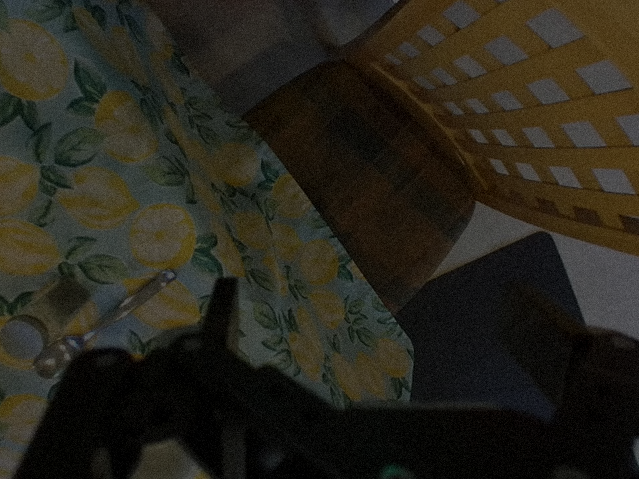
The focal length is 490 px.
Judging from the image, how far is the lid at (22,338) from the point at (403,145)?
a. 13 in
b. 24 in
b
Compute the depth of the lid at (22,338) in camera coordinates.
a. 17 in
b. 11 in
a
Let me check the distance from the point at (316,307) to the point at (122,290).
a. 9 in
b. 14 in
b
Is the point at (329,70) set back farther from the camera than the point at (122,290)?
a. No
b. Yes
b
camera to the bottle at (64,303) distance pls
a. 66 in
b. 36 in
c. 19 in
c
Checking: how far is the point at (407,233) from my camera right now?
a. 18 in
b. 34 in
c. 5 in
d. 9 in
b
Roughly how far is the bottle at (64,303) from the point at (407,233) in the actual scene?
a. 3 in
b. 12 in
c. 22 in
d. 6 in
c
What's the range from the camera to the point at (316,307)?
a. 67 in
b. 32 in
b
